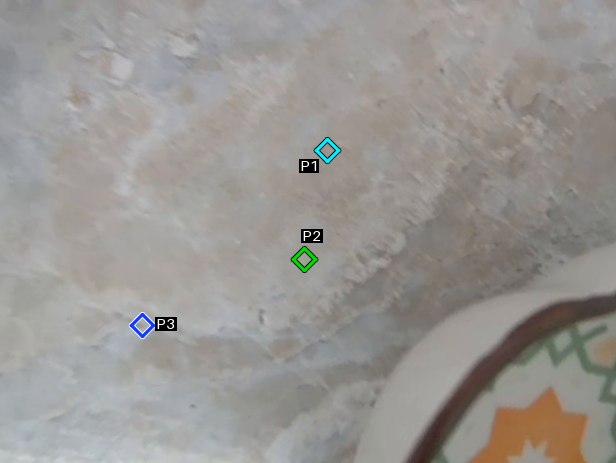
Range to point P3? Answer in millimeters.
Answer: 155
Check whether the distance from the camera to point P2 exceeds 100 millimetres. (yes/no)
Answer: Yes
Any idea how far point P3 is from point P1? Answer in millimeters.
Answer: 58
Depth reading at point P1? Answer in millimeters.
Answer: 148
